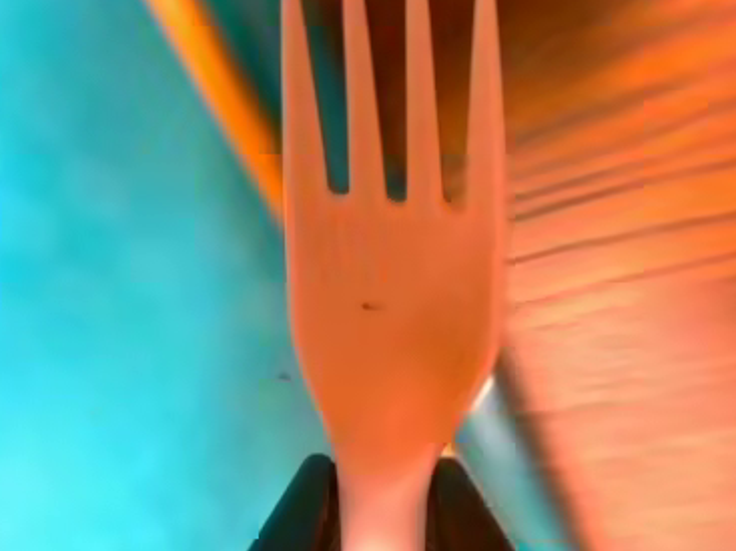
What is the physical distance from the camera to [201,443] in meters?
0.147

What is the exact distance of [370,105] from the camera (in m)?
0.107

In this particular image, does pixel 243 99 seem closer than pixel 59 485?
Yes

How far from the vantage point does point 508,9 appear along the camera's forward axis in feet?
0.322

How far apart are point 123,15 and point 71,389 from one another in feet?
0.268

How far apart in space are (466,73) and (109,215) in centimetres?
7.0

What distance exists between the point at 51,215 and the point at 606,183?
10.2 cm

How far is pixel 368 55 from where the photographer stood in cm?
10.4

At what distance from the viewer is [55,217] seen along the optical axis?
0.406 feet

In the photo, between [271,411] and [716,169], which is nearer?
[716,169]

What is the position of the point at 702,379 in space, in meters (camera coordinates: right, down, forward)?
(0.065, 0.020, 0.125)

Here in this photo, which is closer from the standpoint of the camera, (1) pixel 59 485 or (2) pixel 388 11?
(2) pixel 388 11

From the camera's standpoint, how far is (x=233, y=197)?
118mm

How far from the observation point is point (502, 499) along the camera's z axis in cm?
14.6

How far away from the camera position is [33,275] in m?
0.131

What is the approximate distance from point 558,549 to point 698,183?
0.300ft

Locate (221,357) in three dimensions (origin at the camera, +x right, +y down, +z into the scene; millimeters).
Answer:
(-30, 17, 135)
